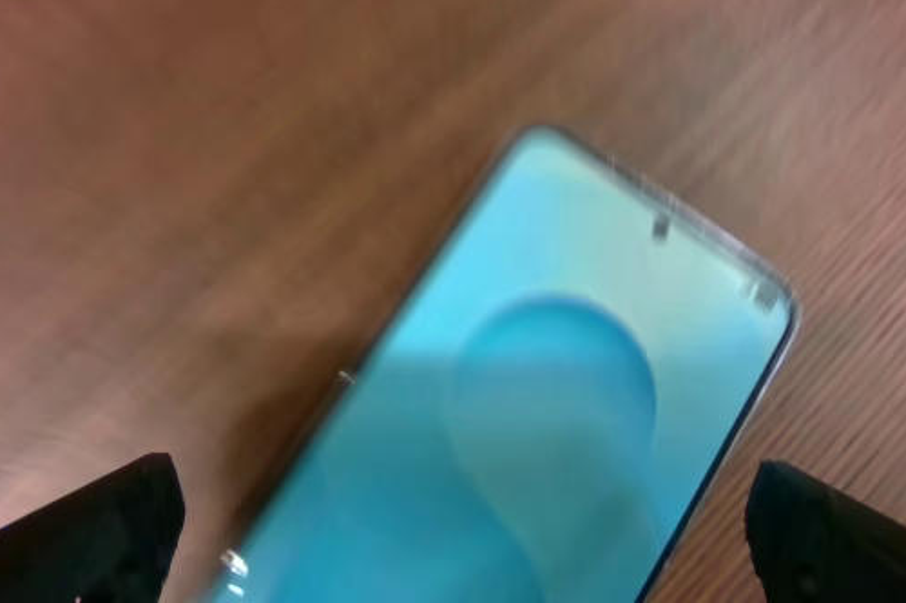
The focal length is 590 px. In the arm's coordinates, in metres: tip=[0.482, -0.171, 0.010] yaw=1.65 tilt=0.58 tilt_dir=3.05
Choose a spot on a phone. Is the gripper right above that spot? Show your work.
Phone: pixel (502, 473)
Going straight down, the gripper lands at: (456, 460)
Error right in the image ≈ 0.009 m
Error up in the image ≈ -0.003 m
Image right, in the arm's axes = (cos(yaw), sin(yaw)) = (cos(1.65), sin(1.65)) = (-0.079, 0.997)
Image up, in the arm's axes = (-sin(yaw), cos(yaw)) = (-0.997, -0.079)
Move = error right * image right + error up * image up = 0.009 * (-0.079, 0.997) + (-0.003) * (-0.997, -0.079) = (0.002, 0.009) m
New position = tip + move = (0.482, -0.171) + (0.002, 0.009) = (0.484, -0.162) m
Length of the move = sqrt(0.002^2 + 0.009^2) = 0.009 m
Lined up (within 0.02 m)? 0.009 < 0.02, so yes
